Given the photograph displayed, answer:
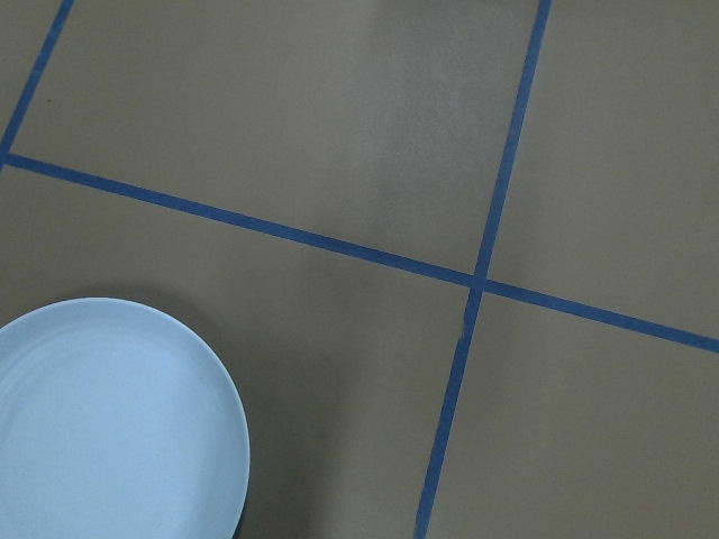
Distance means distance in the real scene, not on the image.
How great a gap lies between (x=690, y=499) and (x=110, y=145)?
0.524 m

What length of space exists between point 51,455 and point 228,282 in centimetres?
17.8

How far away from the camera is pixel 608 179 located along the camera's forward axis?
0.423 meters

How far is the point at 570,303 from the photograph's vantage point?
404 mm

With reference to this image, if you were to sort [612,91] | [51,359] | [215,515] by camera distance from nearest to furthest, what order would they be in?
[215,515], [51,359], [612,91]

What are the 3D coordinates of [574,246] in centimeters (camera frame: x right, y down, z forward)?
(17.0, -1.7, 41.2)

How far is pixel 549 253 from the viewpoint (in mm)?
411

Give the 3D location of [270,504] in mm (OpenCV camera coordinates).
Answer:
(-66, 172, 377)

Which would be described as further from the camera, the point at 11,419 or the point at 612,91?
the point at 612,91

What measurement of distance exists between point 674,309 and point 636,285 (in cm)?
3.4

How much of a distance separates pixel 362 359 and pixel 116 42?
34.1cm

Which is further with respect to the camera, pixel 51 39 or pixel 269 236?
pixel 51 39

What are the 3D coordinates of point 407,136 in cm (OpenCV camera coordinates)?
(3.8, -10.9, 42.9)

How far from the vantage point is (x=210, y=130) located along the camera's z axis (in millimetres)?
429

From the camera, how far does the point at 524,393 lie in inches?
15.41

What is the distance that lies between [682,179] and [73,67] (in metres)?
0.516

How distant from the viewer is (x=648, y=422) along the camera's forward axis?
0.388 metres

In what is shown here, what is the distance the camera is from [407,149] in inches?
16.80

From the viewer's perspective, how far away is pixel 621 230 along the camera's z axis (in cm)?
41.5

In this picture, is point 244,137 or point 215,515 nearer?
point 215,515

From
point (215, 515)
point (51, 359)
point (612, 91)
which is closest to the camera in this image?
point (215, 515)

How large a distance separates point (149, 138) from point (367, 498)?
0.331 m

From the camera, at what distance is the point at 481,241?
0.413m
